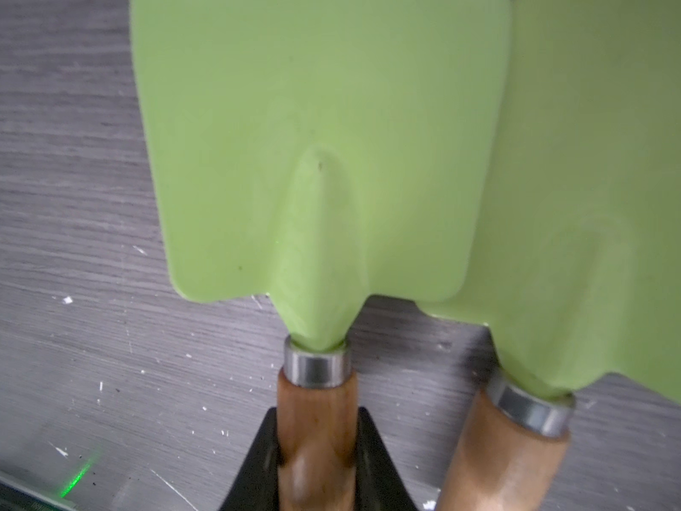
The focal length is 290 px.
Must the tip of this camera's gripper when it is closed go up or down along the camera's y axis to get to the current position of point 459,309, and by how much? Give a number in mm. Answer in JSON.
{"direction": "up", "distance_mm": 38}

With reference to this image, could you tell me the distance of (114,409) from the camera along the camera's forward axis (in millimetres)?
161

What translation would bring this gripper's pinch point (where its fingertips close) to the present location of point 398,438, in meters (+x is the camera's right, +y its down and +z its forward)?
(0.030, 0.019, 0.024)

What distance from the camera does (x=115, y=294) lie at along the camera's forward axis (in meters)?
0.117

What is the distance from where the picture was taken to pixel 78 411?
0.571ft

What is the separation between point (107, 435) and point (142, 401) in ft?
0.212

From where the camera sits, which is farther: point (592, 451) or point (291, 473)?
point (592, 451)

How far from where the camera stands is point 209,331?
0.114 metres

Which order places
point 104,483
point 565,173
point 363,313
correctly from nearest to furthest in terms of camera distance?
point 565,173
point 363,313
point 104,483

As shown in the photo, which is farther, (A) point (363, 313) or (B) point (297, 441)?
(A) point (363, 313)

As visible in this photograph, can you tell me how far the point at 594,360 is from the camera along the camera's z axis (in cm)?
7.7

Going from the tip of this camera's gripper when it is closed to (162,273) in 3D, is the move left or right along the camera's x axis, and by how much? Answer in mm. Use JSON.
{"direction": "left", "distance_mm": 62}

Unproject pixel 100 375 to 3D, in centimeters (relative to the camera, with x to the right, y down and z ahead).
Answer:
(-13.4, 6.2, 14.8)

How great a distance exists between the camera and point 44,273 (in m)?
0.121

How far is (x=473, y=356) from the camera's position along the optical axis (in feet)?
0.308

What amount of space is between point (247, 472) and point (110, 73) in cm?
10.5

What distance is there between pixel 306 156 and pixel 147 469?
0.782 feet

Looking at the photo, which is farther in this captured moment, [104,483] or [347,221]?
[104,483]

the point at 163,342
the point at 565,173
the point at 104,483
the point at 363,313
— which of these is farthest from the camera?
the point at 104,483

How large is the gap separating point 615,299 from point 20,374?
0.295m

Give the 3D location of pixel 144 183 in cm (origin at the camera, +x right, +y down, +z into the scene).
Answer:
(-6.5, -2.2, 9.0)

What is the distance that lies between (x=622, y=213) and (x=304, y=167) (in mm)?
66

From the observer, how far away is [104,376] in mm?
148

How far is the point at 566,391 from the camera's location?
3.14 inches

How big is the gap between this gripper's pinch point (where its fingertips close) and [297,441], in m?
0.026

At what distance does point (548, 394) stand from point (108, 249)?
153mm

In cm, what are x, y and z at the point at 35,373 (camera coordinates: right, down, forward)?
(-19.3, 6.9, 16.5)
